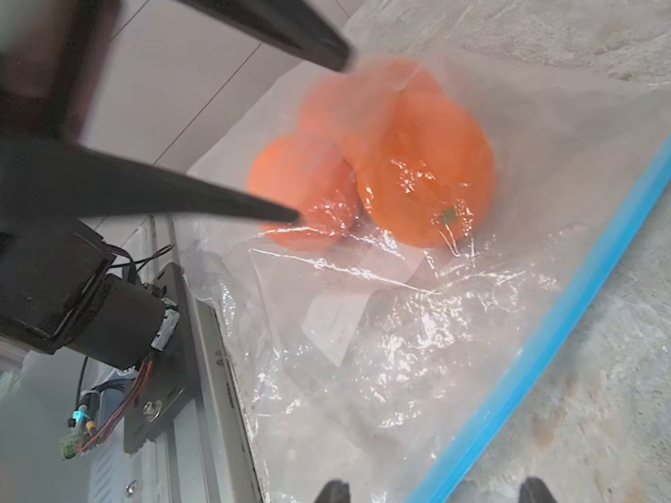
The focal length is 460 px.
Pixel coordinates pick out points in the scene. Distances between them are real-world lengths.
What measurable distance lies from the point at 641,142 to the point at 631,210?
46 millimetres

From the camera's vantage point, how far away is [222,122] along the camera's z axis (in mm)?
732

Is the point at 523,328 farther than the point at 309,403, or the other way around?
the point at 309,403

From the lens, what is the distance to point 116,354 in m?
0.43

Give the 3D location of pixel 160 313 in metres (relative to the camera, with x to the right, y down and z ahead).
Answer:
(-0.148, 0.050, 0.454)

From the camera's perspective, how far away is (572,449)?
16.8 centimetres

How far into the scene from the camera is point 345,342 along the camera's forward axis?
288 millimetres

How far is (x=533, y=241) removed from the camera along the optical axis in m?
0.23

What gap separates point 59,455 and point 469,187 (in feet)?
1.49

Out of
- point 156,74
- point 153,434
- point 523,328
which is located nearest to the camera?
point 523,328

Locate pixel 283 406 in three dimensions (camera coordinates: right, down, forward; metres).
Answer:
(-0.028, 0.089, 0.304)

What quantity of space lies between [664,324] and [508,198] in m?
0.11

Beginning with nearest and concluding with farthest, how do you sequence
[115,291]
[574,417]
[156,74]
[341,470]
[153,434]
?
[574,417] → [341,470] → [153,434] → [115,291] → [156,74]

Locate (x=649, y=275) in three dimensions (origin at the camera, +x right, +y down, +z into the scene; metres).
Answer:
(0.134, 0.010, 0.176)

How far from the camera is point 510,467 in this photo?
0.18 m

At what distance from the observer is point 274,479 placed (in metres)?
0.28

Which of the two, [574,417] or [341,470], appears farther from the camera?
[341,470]

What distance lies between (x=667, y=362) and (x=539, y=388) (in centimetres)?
5.2

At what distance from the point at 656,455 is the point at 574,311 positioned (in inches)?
2.36

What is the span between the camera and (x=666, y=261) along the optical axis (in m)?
0.17

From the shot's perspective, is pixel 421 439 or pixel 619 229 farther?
pixel 421 439

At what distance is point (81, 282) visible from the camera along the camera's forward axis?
40.9 cm

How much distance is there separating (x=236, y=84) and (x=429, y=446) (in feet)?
2.03
